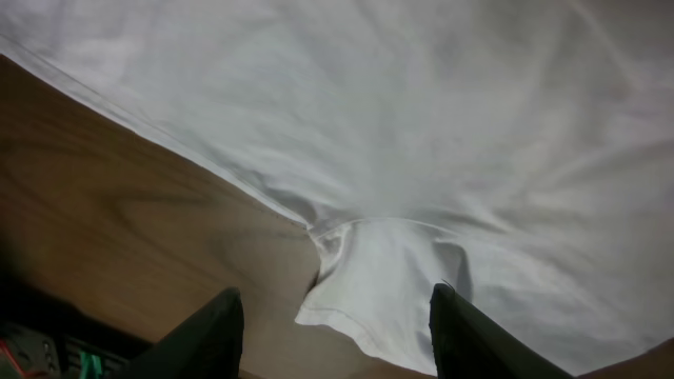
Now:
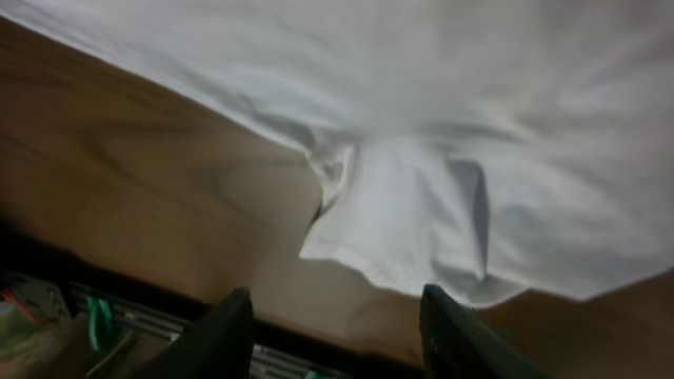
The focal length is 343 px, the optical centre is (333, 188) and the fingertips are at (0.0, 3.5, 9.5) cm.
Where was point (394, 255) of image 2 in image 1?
[384, 324]
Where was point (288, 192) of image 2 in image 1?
[288, 260]
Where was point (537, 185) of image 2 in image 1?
[515, 271]
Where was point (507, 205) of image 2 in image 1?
[488, 285]
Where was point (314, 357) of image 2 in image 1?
out of view
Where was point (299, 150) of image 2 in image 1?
[301, 222]
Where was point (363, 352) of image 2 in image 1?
out of view
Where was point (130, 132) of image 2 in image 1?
[150, 199]
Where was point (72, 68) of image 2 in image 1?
[108, 141]
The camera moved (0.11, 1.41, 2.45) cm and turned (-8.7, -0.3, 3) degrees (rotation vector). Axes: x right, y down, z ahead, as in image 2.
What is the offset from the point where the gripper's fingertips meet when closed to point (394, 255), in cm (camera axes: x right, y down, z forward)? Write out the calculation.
Same point in image 1: (384, 324)
Lens distortion: small, but the parallax is too slight for a reliable depth
Depth ≈ 23.6 cm
Right of the camera = (x − centre x) × depth ÷ focal length = (394 − 333) × 23.6 ÷ 343 = 4.2 cm
Down from the camera = (y − centre y) × depth ÷ focal length = (255 − 188) × 23.6 ÷ 343 = 4.6 cm
From the fingertips = (right, down, depth) − fingertips = (4.2, 4.6, 23.6) − (0.0, 3.5, 9.5) = (4.2, 1.1, 14.1) cm
If I closed now, would that point be between the fingertips? no
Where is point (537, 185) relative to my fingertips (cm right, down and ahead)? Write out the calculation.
Same point in image 1: (515, 271)
Lens distortion: small
With the camera's turn undone = (515, 271) rotated by (8.7, 0.3, -3) degrees = (516, 208)
Disparity in y = 208 − 185 = 23 px
Pixels from centre = 208 − 188 = 20 px
Depth = (focal length × move down − pixels from centre × move ahead) ÷ disparity = (343 × 1.41 − 20 × 2.45) ÷ 23 = (483.63 − 49) ÷ 23 = 434.63 ÷ 23 = 18.9 cm
Right of the camera = (x − centre x) × depth ÷ focal length = (537 − 333) × 18.9 ÷ 343 = 11.2 cm
Down from the camera = (y − centre y) × depth ÷ focal length = (185 − 188) × 18.9 ÷ 343 = -0.2 cm
From the fingertips = (right, down, depth) − fingertips = (11.2, -0.2, 18.9) − (0.0, 3.5, 9.5) = (11.2, -3.7, 9.4) cm
If I closed now, would that point be between the fingertips? no
